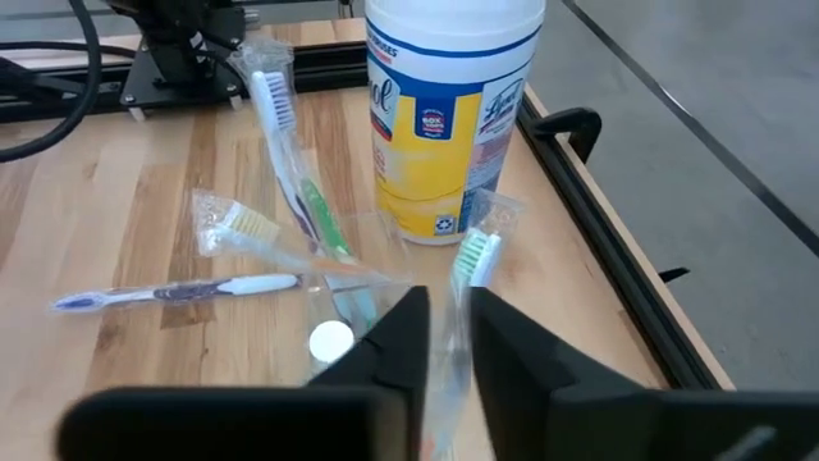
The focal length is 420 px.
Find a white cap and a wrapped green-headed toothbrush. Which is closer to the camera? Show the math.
White cap: at (334, 338), depth ~ 21.1 cm
Wrapped green-headed toothbrush: at (480, 258), depth ~ 17.5 cm
Depths: 17.5 < 21.1
Answer: wrapped green-headed toothbrush
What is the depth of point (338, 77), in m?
0.504
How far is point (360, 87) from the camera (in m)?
0.515
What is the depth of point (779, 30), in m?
2.494
